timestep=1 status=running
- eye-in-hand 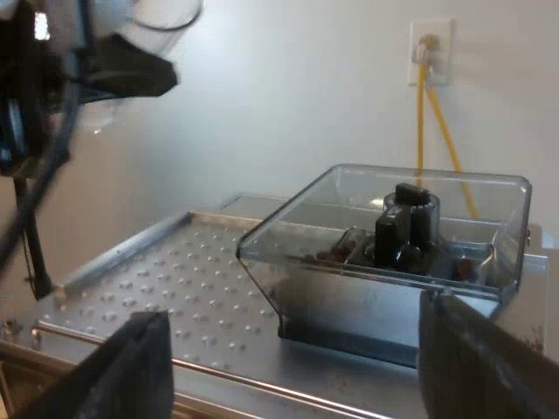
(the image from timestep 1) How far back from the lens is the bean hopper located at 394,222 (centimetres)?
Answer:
28.7 cm
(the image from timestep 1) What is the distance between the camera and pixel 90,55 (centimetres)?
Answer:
22.0 cm
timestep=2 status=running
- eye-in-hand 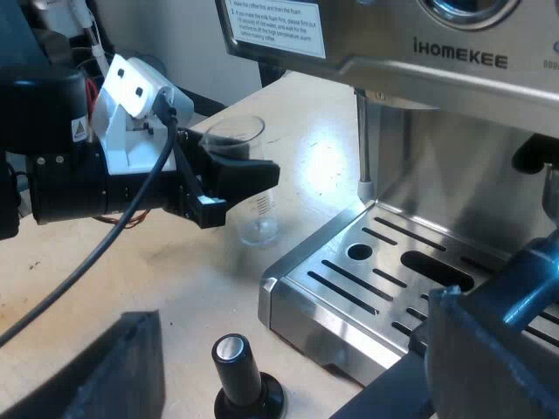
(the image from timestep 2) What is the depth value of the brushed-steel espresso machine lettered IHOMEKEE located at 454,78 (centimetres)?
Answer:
20.6 cm
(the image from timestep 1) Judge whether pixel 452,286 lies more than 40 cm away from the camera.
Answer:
Nope
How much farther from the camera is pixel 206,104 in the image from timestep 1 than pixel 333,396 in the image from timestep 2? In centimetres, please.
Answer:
85.3 cm
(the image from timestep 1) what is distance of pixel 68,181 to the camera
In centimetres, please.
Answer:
146.1 cm
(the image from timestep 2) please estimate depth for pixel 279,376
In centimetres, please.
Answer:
39.9 cm
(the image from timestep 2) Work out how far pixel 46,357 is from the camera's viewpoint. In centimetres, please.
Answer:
45.3 cm
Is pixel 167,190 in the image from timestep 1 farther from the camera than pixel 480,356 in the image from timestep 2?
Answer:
Yep
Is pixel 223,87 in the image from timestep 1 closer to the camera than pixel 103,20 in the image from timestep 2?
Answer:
Yep
